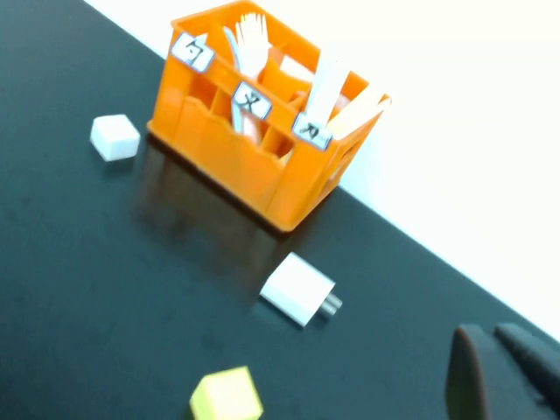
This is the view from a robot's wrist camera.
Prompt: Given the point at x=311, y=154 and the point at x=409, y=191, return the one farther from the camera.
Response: the point at x=409, y=191

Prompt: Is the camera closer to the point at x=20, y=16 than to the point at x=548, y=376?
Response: no

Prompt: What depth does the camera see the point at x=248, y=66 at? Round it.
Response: 51 cm

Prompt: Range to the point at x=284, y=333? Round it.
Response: 48 cm

